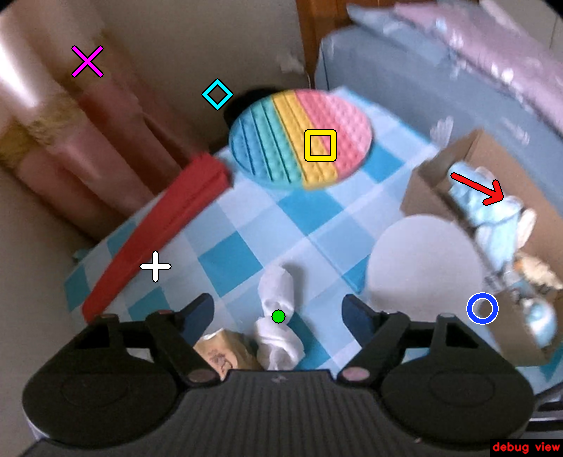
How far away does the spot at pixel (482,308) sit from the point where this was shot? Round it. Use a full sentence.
In this image, the depth of the spot at pixel (482,308) is roughly 19 centimeters.
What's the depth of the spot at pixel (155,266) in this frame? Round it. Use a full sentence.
Measured from the camera, the spot at pixel (155,266) is 29 centimeters away.
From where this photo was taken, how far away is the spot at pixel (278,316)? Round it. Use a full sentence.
Relative to the camera, the spot at pixel (278,316) sits at a depth of 22 centimeters.
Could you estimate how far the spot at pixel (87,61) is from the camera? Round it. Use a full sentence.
Looking through the camera, the spot at pixel (87,61) is about 25 centimeters away.
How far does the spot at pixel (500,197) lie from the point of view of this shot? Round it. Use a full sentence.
The spot at pixel (500,197) has a depth from the camera of 19 centimeters.
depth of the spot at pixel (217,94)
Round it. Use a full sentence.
The depth at the spot at pixel (217,94) is 93 centimeters.
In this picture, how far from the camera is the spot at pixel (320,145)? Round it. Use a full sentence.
Measured from the camera, the spot at pixel (320,145) is 32 centimeters away.
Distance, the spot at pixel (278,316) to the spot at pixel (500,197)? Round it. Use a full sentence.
The real-world distance between the spot at pixel (278,316) and the spot at pixel (500,197) is approximately 24 centimeters.
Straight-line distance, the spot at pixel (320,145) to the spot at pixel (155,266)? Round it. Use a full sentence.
The direct distance between the spot at pixel (320,145) and the spot at pixel (155,266) works out to 26 centimeters.
